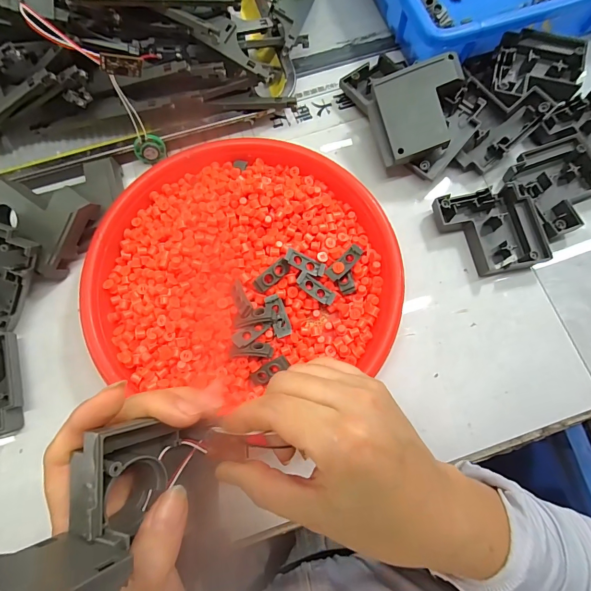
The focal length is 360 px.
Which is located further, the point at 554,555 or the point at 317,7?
the point at 317,7

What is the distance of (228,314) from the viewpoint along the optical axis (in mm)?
285

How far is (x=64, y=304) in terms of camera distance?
31.8 centimetres

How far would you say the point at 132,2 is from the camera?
0.284 meters

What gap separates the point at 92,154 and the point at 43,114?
0.083 meters

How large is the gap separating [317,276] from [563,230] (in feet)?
0.725

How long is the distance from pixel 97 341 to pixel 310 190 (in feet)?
0.702

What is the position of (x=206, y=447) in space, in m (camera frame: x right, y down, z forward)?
(-0.048, 0.083, 0.196)

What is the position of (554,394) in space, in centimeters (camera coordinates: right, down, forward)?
(21.3, 8.2, 29.5)

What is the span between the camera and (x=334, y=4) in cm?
41.0

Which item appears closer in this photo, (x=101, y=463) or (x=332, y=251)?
(x=101, y=463)

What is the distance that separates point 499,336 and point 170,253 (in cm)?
28.6

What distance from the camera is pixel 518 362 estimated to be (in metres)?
0.302

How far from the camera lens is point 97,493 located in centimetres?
13.8

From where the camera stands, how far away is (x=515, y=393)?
0.295 metres

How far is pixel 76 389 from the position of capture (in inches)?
11.64

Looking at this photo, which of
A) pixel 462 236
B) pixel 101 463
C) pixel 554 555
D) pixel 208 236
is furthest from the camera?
pixel 462 236

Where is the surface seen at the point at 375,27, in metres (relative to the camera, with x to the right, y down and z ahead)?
(0.089, -0.301, 0.402)

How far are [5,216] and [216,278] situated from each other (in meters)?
0.195

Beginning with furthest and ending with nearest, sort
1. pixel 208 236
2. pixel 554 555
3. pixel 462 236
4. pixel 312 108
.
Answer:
1. pixel 312 108
2. pixel 462 236
3. pixel 208 236
4. pixel 554 555

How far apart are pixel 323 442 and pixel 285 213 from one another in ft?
0.680

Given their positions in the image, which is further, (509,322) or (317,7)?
(317,7)

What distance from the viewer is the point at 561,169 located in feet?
1.140
